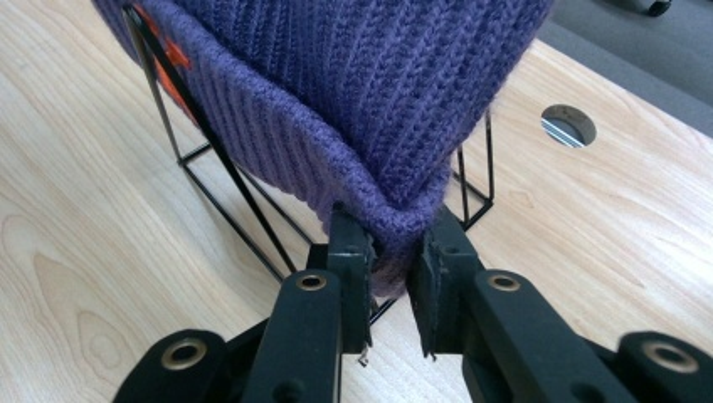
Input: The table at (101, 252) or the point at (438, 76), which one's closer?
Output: The point at (438, 76).
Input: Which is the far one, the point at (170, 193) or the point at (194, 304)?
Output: The point at (170, 193).
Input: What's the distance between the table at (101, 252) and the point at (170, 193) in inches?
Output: Roughly 2 inches.
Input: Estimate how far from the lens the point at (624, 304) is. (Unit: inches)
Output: Roughly 10 inches.
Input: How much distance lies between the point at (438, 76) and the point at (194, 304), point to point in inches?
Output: Roughly 9 inches.
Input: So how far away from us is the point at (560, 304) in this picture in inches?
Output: Roughly 10 inches.
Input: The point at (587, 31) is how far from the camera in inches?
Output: Roughly 52 inches.
